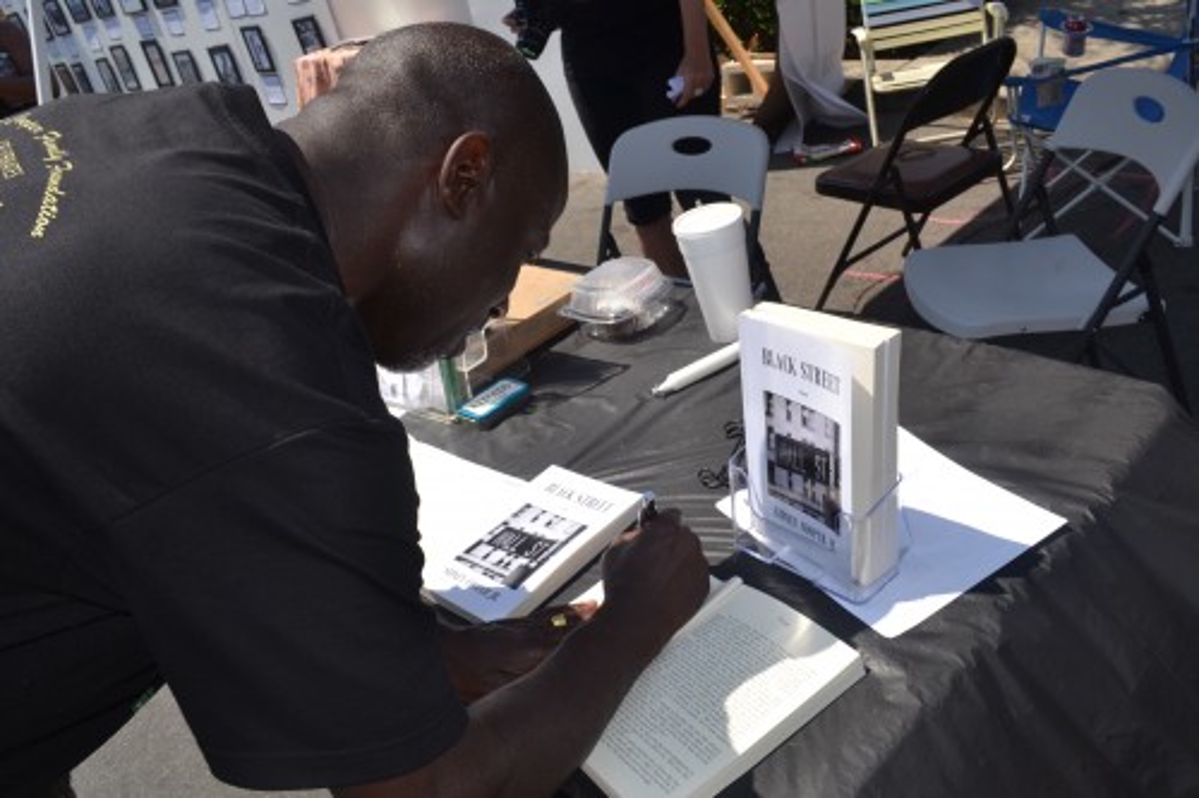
**Question:** The white paper cup is it farther from camera than the white paper on table at (943,537)?
**Answer:** yes

**Question:** Determine the distance from the upright book on display at (821,444) to the clear plastic container at (619,298).
**Answer:** 0.52 m

**Question:** farther from camera: the point at (814,339) or the clear plastic container at (619,298)?
**Answer:** the clear plastic container at (619,298)

**Question:** How far into the scene is the upright book on display at (821,444), counting from the camera?
**Answer:** 0.97 m

**Question:** What distance is there between the white paper on table at (943,537) and the open book at (720,698)?
**Answer:** 0.23 m

**Question:** Which of these is closer to the viewer: the point at (452,264) or the point at (41,339)?
**Answer:** the point at (41,339)

**Question:** How much is the distance from the point at (452,264) to the point at (370,171)?
**Answer:** 0.09 m

